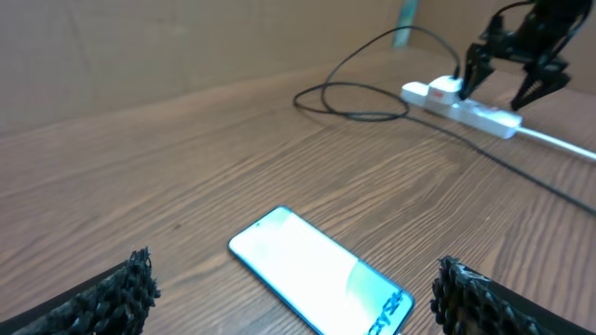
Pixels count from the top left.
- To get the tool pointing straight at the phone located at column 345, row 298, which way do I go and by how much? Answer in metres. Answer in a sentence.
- Move 0.037 m right and 0.126 m down to align with the phone located at column 345, row 298.
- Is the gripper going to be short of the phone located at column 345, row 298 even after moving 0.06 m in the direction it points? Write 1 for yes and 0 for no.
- 1
